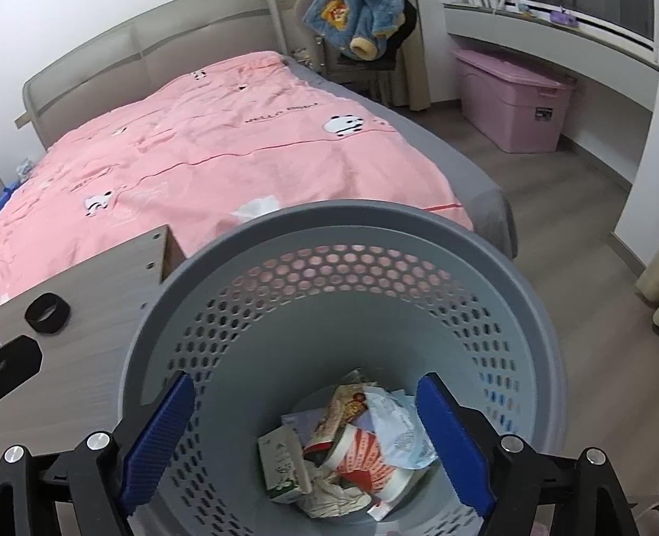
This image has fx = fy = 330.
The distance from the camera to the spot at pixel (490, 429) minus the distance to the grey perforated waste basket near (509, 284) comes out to -103 mm.
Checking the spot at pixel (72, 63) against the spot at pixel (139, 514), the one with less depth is the spot at pixel (139, 514).
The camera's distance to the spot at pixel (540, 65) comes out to 1349 mm.
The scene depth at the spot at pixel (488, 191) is 526 mm.
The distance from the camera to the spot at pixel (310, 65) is 1600 mm.
